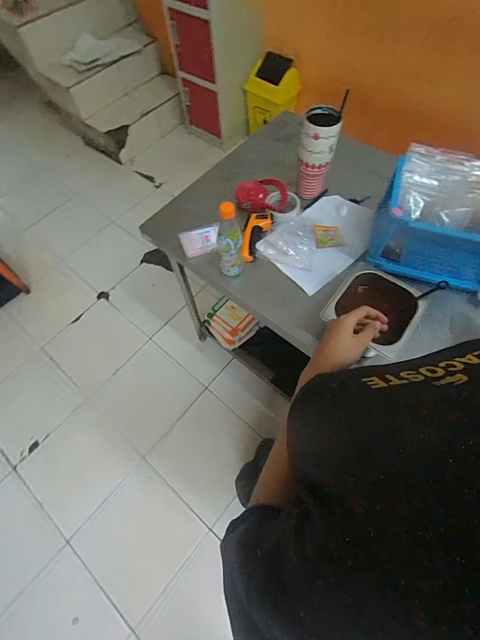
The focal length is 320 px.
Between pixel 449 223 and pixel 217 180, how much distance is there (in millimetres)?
786

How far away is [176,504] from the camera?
1406mm

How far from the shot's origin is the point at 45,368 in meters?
1.599

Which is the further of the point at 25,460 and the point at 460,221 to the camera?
the point at 25,460

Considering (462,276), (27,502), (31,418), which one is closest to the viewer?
(462,276)

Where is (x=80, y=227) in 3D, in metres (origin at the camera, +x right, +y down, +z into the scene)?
(-1.203, -0.699, 2.393)

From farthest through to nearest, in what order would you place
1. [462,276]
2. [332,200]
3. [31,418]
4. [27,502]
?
[31,418]
[27,502]
[332,200]
[462,276]

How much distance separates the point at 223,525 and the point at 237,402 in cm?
52.0

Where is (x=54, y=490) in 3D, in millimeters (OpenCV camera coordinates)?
(-820, 754, 1402)

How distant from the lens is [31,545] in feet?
4.293

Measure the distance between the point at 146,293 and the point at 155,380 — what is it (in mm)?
493

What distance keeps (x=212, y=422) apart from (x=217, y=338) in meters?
0.421

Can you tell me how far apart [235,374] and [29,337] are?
4.321 ft

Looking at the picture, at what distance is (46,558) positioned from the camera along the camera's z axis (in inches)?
50.96

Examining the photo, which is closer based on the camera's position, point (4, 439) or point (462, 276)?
point (462, 276)

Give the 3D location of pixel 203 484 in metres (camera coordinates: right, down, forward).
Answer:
(-0.166, 0.749, 1.440)

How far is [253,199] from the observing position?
0.882 m

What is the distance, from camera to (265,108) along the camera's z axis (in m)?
2.213

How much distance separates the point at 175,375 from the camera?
1723 millimetres

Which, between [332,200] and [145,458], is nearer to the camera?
[332,200]

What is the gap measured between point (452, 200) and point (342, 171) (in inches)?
12.24

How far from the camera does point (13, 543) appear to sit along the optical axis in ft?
4.243

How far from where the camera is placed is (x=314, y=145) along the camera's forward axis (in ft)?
2.550
